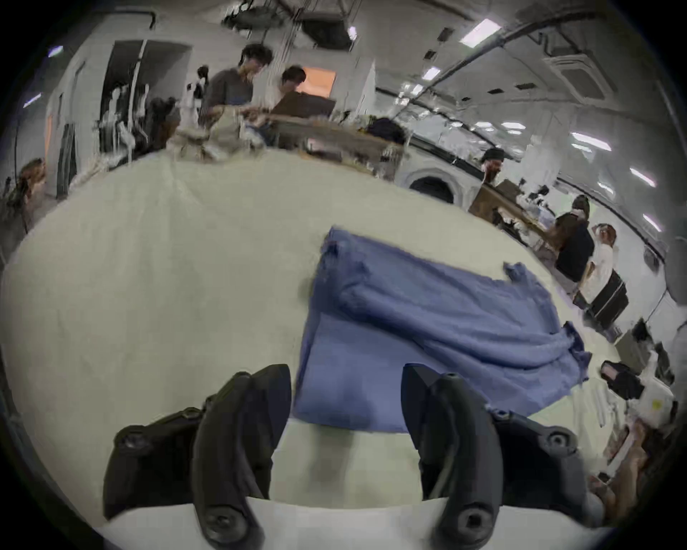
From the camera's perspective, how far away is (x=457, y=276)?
0.992ft

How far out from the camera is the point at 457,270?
1.076ft

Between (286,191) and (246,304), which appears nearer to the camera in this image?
(246,304)

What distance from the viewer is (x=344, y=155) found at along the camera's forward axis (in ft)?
5.63

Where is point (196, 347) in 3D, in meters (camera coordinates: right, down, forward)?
(-0.115, 0.056, 0.126)

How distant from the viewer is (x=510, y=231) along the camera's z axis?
3.25 m

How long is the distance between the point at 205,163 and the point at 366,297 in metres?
0.56

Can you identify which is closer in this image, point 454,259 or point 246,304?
point 246,304

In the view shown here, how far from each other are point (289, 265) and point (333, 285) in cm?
5.7

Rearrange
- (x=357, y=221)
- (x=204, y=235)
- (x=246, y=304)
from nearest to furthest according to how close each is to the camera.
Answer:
(x=246, y=304) → (x=204, y=235) → (x=357, y=221)

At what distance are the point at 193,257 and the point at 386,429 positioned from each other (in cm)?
25.1

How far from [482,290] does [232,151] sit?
29.42 inches

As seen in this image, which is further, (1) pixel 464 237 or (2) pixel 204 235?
(1) pixel 464 237

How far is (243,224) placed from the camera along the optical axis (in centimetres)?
26.1

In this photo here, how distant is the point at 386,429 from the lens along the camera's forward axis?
123 mm

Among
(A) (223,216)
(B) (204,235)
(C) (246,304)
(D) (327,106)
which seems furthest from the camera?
(D) (327,106)

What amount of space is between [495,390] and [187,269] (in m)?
0.36

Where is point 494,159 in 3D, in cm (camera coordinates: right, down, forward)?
(151.6, -116.7, 146.8)

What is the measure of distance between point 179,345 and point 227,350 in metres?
0.04

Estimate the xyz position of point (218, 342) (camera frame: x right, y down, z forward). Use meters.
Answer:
(-0.099, 0.053, 0.136)

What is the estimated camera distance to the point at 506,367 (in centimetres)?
19.7

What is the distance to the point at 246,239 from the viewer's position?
239 millimetres

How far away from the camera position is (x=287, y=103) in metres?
0.92
